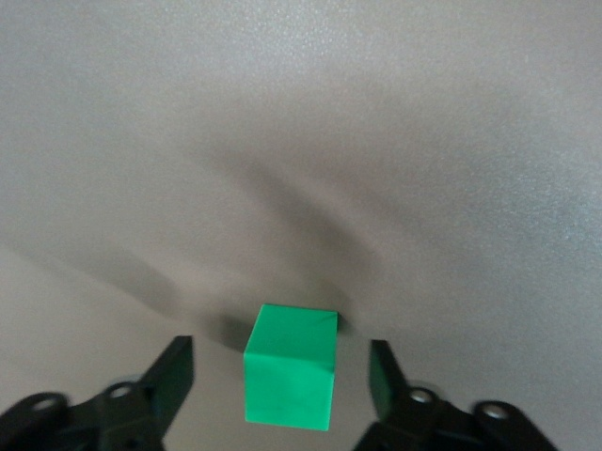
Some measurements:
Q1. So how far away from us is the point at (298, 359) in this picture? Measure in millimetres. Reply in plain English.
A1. About 125 mm.

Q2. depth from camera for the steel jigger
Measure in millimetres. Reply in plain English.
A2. There isn't a steel jigger in this view.

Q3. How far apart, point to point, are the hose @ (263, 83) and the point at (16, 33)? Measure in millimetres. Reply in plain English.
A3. I can't answer that: there isn't a hose in the photo.

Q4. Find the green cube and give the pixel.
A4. (290, 367)

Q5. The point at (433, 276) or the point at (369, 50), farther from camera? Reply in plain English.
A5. It would be the point at (433, 276).

